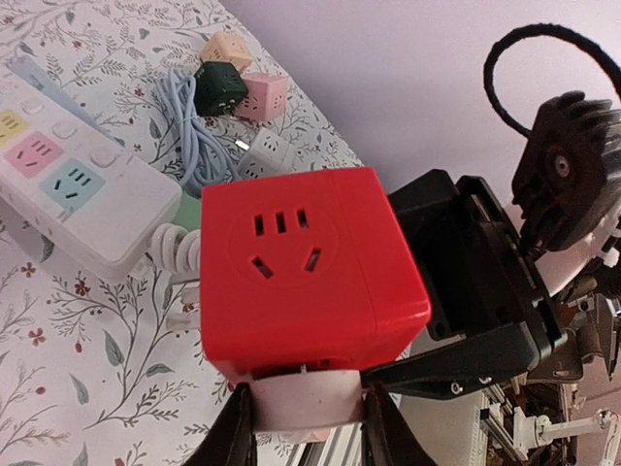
Which is closest to the camera between the surface at column 522, row 272 and the surface at column 203, row 340?
Answer: The surface at column 203, row 340
distance camera the surface at column 114, row 297
Measure in metres.
Answer: 0.250 m
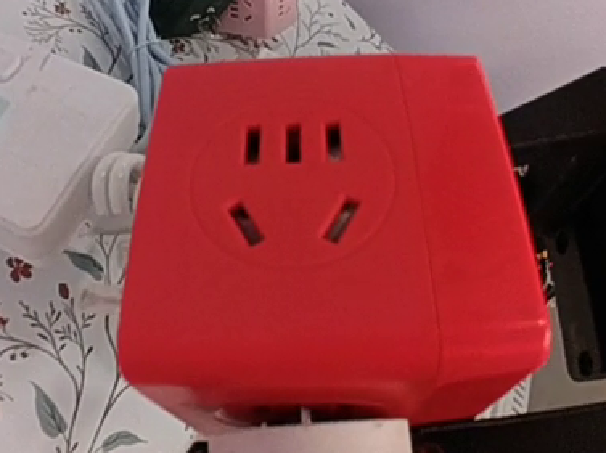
Which is closest to the camera between the surface at column 553, row 132 and the surface at column 177, row 156?
Answer: The surface at column 177, row 156
distance camera the surface at column 452, row 360
Measure in metres.
Answer: 0.068 m
